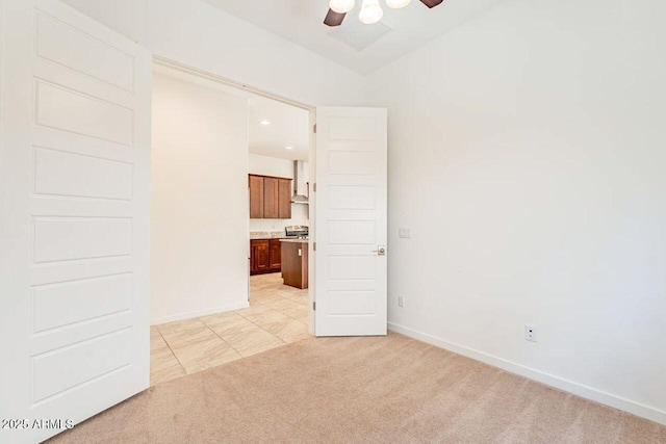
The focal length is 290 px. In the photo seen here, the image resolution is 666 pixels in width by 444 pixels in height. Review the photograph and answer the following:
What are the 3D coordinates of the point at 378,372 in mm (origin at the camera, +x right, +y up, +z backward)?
(361, -1204, -2291)

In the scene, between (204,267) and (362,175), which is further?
(204,267)

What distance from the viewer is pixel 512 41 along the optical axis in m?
2.32

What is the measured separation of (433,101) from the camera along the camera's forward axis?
2855 millimetres

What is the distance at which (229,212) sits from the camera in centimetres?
405

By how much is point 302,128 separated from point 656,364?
5.28 metres

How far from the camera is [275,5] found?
95.3 inches

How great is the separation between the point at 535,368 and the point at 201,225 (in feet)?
12.5

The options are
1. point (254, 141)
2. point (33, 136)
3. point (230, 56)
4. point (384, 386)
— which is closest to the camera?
point (33, 136)

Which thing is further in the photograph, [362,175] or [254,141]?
[254,141]

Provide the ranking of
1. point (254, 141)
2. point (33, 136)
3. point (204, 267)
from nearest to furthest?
point (33, 136) < point (204, 267) < point (254, 141)

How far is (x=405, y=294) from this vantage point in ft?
10.2

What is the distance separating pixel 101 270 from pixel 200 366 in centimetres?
115

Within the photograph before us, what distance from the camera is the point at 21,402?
1.48 m

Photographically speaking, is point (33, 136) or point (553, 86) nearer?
point (33, 136)

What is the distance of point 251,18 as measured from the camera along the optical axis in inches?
101

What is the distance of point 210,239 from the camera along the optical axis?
3.88 meters

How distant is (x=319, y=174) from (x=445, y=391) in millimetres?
2173

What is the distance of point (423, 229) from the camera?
9.68 ft

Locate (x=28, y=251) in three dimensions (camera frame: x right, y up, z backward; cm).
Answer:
(-159, -15, -150)

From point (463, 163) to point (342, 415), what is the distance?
2.24m

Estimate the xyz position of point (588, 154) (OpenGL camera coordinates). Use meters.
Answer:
(1.75, 0.46, -1.96)

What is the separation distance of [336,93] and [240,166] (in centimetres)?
175
